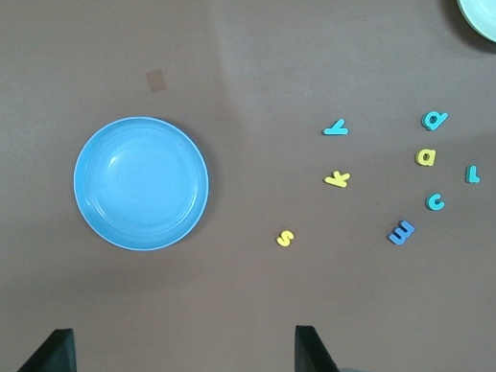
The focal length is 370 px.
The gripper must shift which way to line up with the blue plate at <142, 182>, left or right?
Left, judging by the image.

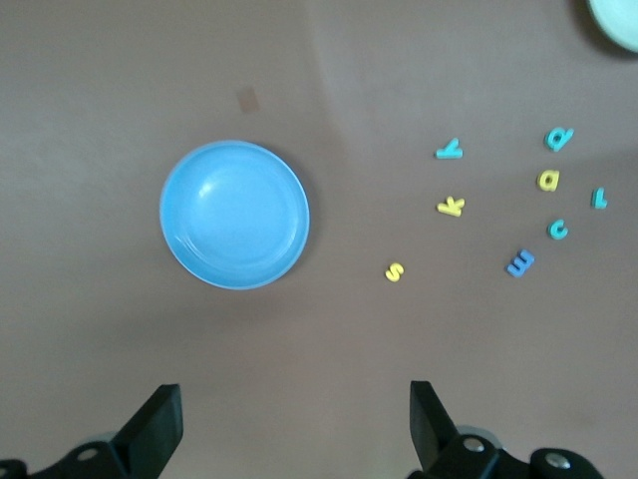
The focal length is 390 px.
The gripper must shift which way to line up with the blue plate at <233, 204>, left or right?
Left, judging by the image.

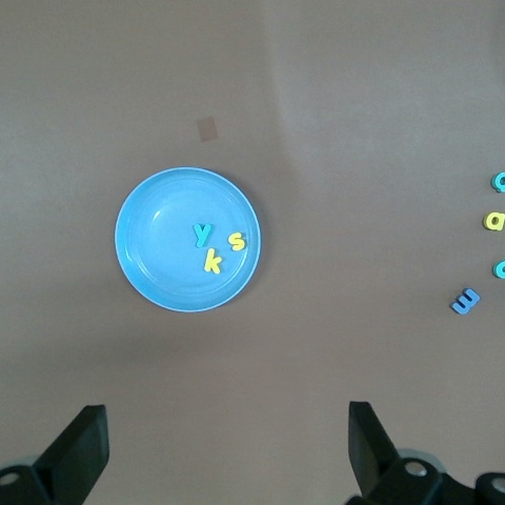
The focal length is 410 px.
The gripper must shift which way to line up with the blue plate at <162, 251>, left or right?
Left, judging by the image.

